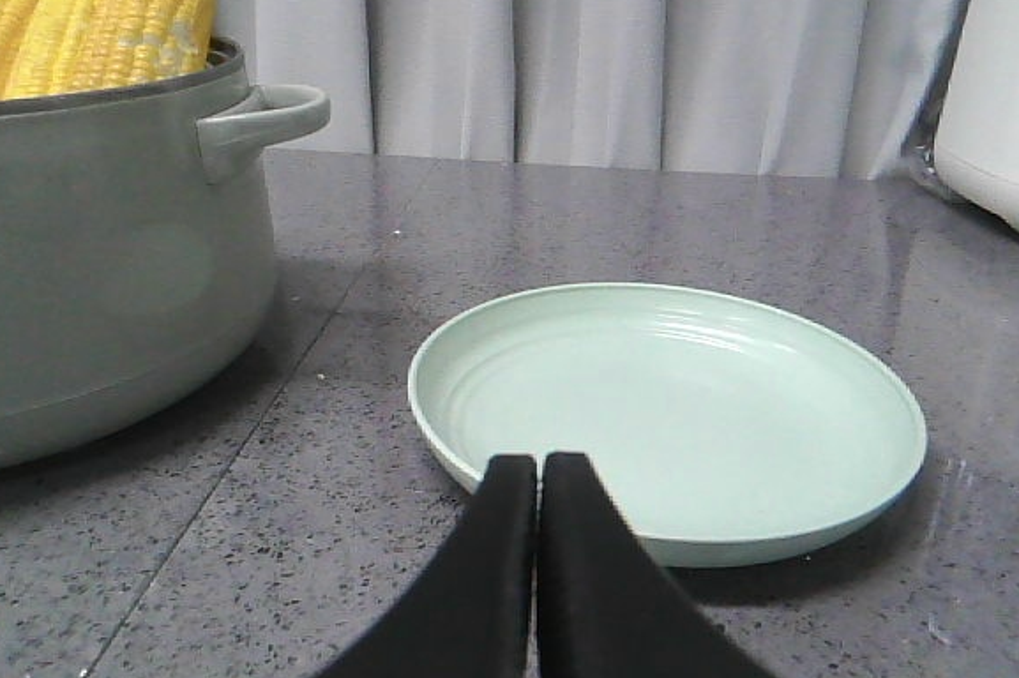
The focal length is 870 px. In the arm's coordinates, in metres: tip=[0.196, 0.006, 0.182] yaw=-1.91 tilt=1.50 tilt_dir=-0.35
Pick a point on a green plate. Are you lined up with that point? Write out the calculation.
Green plate: pixel (686, 417)
Going straight down, the gripper lands: below the image
Error right in the image ≈ 0.071 m
Error up in the image ≈ 0.211 m
Image right, in the arm's axes = (cos(yaw), sin(yaw)) = (cos(-1.91), sin(-1.91)) = (-0.333, -0.943)
Image up, in the arm's axes = (-sin(yaw), cos(yaw)) = (0.943, -0.333)
Move = error right × image right + error up × image up = 0.071 × (-0.333, -0.943) + 0.211 × (0.943, -0.333) = (0.175, -0.137) m
Target = tip + move = (0.196, 0.006) + (0.175, -0.137) = (0.371, -0.131) m
Length of the move = √(0.175² + (-0.137)²) = 0.222 m
Lined up (within 0.02 m)? 0.222 ≥ 0.02, so no
